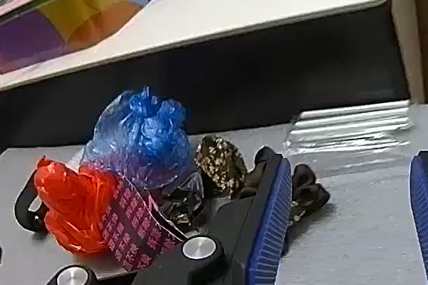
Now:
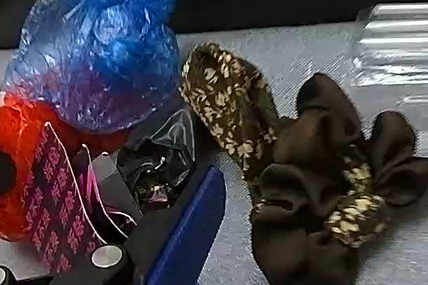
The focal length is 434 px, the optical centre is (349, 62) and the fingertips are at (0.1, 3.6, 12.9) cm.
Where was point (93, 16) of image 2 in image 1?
[139, 122]
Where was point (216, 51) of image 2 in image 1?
[214, 138]
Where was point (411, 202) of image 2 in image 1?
[314, 208]
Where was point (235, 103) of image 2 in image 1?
[225, 162]
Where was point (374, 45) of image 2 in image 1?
[298, 134]
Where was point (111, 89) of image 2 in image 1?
[151, 164]
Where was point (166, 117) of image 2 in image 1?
[186, 176]
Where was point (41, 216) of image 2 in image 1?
[118, 233]
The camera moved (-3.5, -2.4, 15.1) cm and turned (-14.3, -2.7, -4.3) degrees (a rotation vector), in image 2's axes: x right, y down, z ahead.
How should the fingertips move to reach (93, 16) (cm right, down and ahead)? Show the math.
Same point in image 1: (139, 122)
Lens distortion: large, but it mostly cancels out here
Corrected for the turn = (139, 122) rotated by (14.3, 2.7, 4.3) degrees = (164, -2)
Parallax in x = 164 - 93 = 71 px
Pixels from centre = 164 - 349 = -185 px
Depth = (focal length × move right - pixels from centre × move ahead) / parallax = (434 × (-3.5) - (-185) × 15.1) / 71 = (-1519 - (-2793.5)) / 71 = 1274.5 / 71 = 18.0 cm
Right of the camera ≈ -12.2 cm
Down from the camera ≈ -2.2 cm
From the fingertips = (right, down, depth) - fingertips = (-12.2, -2.2, 18.0) - (0.1, 3.6, 12.9) = (-12.3, -5.8, 5.1) cm
Would closing now pinch that exact spot? no
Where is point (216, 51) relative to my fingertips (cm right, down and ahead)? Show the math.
Same point in image 1: (214, 138)
Lens distortion: too large to triangulate
Estimated depth ≈ 14.2 cm
Right of the camera ≈ -4.5 cm
Down from the camera ≈ -0.4 cm
From the fingertips = (right, down, depth) - fingertips = (-4.5, -0.4, 14.2) - (0.1, 3.6, 12.9) = (-4.6, -4.0, 1.3) cm
Would closing now pinch that exact spot? no
